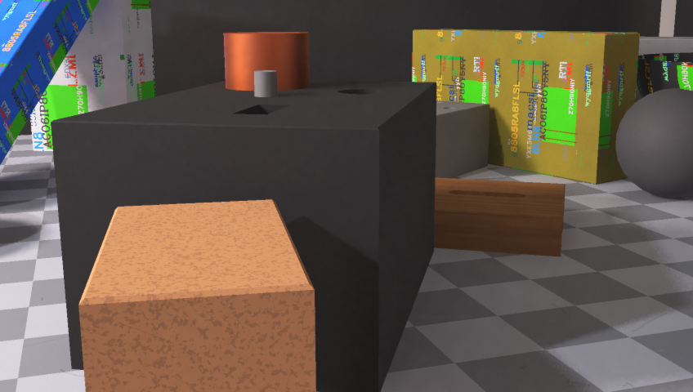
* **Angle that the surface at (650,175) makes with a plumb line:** 28 deg
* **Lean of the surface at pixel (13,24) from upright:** 56 deg
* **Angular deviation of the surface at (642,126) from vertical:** 24 deg
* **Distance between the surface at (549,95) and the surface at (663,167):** 3.7 inches
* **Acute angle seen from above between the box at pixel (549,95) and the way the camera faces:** 36 deg
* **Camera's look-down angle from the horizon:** 13 deg
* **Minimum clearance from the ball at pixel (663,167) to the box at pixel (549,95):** 0.5 inches
